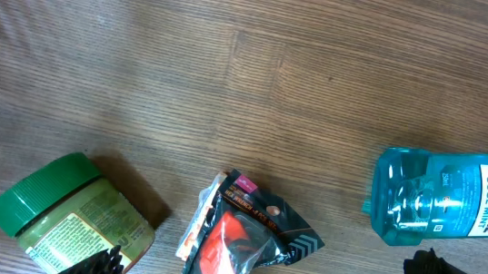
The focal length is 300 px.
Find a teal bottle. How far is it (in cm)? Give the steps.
Location: (447, 195)
Endpoints: (460, 154), (460, 237)
Size in pixels = 237 - 154 = 83 px
True size ≈ 6.3 cm
Distance from the camera = focal length × true size / size in pixels = 300 × 6.3 / 83 = 22.8 cm
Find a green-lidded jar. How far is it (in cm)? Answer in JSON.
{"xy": [64, 212], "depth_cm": 17.8}
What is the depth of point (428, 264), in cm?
8.5
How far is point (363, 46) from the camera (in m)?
0.225
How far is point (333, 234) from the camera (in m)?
0.257
